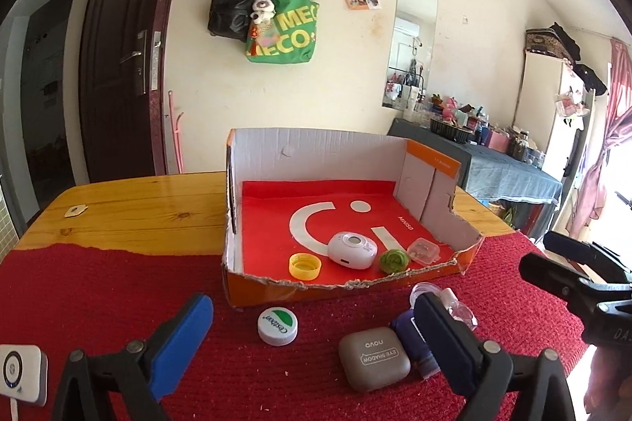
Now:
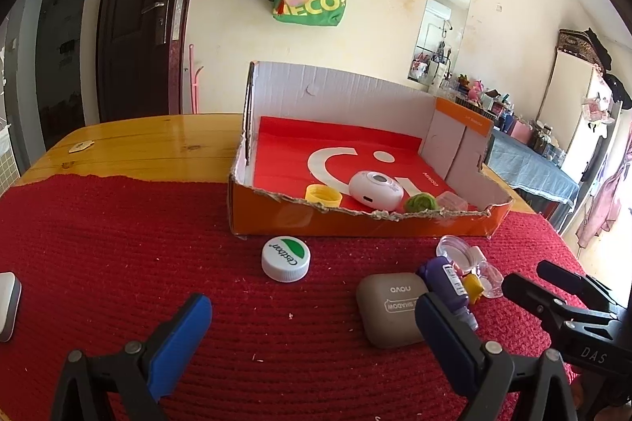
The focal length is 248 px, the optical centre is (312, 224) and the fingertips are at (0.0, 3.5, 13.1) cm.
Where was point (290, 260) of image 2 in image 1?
[281, 328]
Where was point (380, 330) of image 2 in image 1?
[359, 379]
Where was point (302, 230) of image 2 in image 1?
[289, 298]
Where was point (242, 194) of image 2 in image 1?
[235, 280]
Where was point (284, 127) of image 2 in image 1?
[265, 189]
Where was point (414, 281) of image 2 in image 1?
[386, 335]
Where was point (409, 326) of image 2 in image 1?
[383, 373]
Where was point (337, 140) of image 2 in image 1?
[316, 195]
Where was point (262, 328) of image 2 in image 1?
[265, 384]
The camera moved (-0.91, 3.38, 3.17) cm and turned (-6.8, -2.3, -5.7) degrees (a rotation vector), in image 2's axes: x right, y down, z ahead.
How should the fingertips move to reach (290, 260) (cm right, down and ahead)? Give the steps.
Match in image 1: (281, 328)
Lens distortion: too large to triangulate
Estimated depth ≈ 15.3 cm
Right of the camera = (x - centre x) × depth / focal length = (290 - 312) × 15.3 / 248 = -1.4 cm
Down from the camera = (y - centre y) × depth / focal length = (260 - 224) × 15.3 / 248 = 2.2 cm
From the fingertips = (right, down, depth) - fingertips = (-1.4, 2.2, 15.3) - (0.0, 3.5, 13.1) = (-1.4, -1.3, 2.2) cm
Is that point where the fingertips would close? no
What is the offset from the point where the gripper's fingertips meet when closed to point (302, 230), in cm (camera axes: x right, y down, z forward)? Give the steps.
Match in image 1: (289, 298)
Lens distortion: too large to triangulate
Estimated depth ≈ 17.8 cm
Right of the camera = (x - centre x) × depth / focal length = (302 - 312) × 17.8 / 248 = -0.7 cm
Down from the camera = (y - centre y) × depth / focal length = (230 - 224) × 17.8 / 248 = 0.4 cm
From the fingertips = (right, down, depth) - fingertips = (-0.7, 0.4, 17.8) - (0.0, 3.5, 13.1) = (-0.7, -3.1, 4.7) cm
Is that point where the fingertips would close? no
